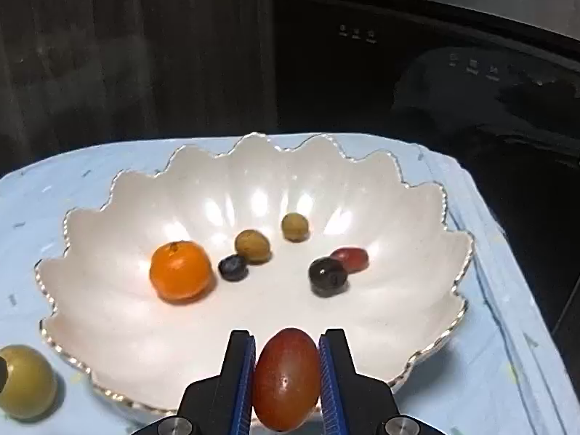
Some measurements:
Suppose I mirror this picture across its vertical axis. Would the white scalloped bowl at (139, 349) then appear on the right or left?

right

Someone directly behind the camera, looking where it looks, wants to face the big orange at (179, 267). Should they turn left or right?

left

